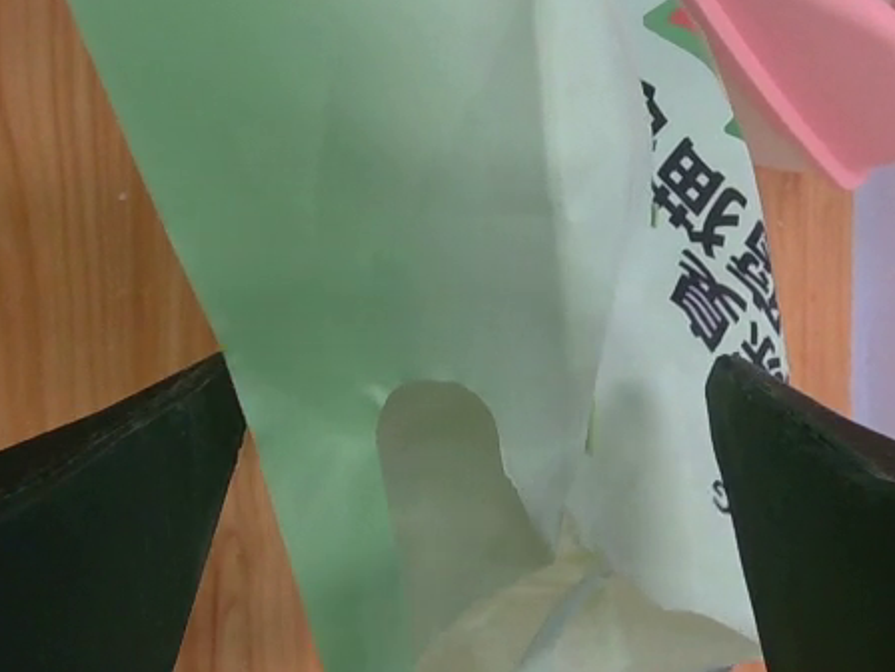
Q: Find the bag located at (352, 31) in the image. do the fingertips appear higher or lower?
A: Lower.
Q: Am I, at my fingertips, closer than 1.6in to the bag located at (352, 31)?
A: No.
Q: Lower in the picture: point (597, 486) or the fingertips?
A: Point (597, 486).
